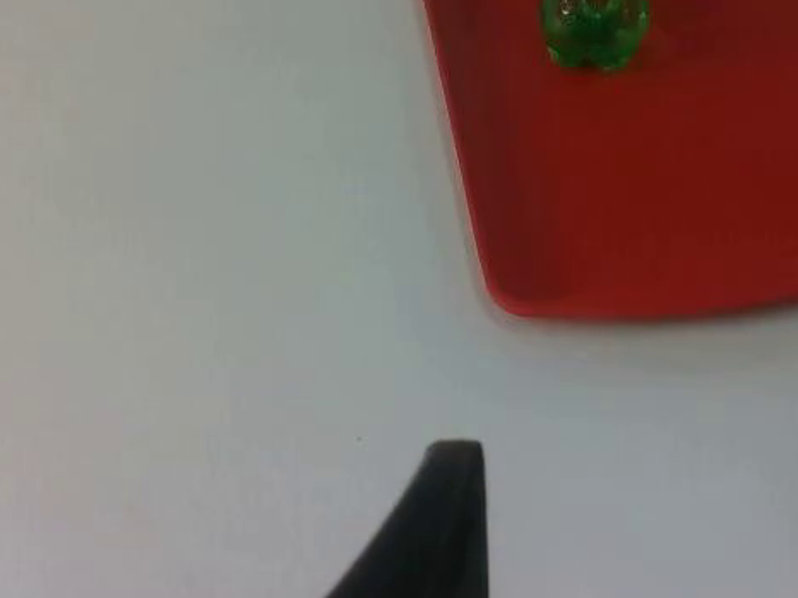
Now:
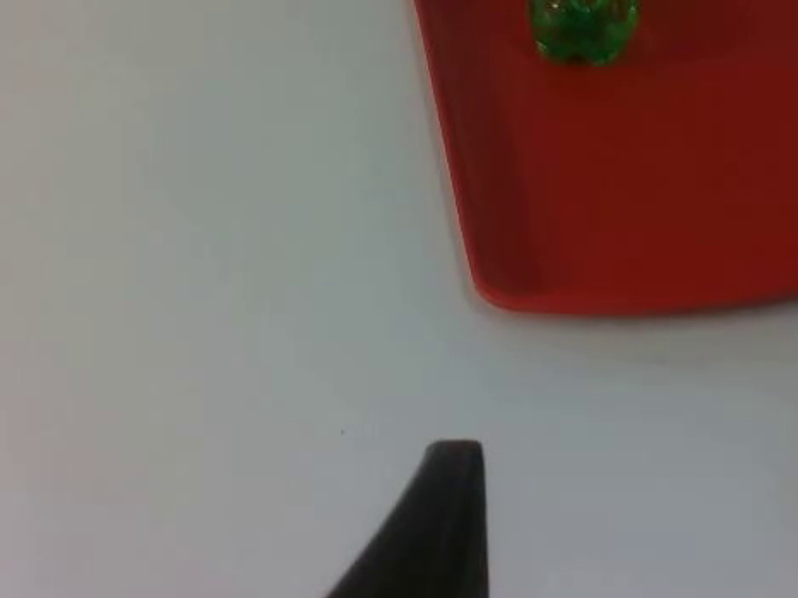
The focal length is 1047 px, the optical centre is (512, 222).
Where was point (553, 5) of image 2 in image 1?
[564, 12]
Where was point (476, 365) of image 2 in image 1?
[489, 371]
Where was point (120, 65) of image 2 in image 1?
[135, 76]
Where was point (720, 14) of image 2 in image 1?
[730, 19]
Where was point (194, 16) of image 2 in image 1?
[207, 26]
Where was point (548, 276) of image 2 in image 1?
[560, 282]
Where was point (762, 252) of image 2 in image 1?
[775, 256]
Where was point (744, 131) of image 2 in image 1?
[755, 135]
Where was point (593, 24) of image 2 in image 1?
[603, 30]
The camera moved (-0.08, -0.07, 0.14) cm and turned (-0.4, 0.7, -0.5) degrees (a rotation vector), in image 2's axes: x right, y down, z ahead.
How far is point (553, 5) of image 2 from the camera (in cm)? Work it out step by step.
Same point in image 1: (564, 12)
Lens distortion: small
Without the rotation = (564, 12) rotated by (0.4, -0.7, 0.5) degrees = (553, 5)
Disparity in x = 553 − 553 = 0 px, too small to triangulate
Depth by eye ≈ 55.3 cm
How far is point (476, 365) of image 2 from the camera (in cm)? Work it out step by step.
Same point in image 1: (489, 371)
Lens distortion: small
Without the rotation = (489, 371) rotated by (0.4, -0.7, 0.5) degrees = (475, 363)
Disparity in y = 363 − 365 = -2 px, too small to triangulate
Depth by eye ≈ 45.8 cm
